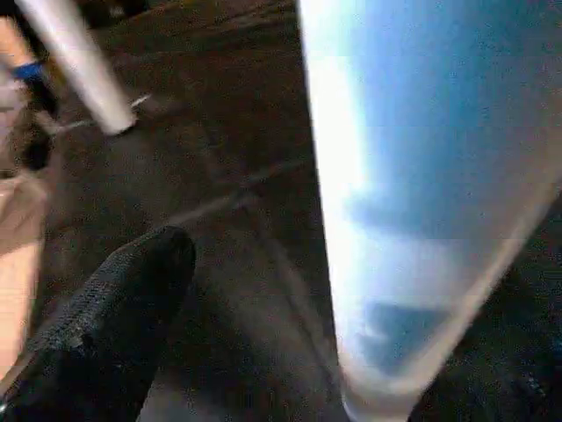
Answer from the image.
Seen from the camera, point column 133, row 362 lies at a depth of 6.8 cm.
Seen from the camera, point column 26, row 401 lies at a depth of 4.9 cm.
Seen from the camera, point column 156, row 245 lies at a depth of 8.3 cm.
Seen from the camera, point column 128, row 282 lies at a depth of 7.0 cm.
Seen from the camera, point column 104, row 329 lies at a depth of 6.1 cm.
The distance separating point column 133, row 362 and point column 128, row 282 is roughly 1.6 cm.
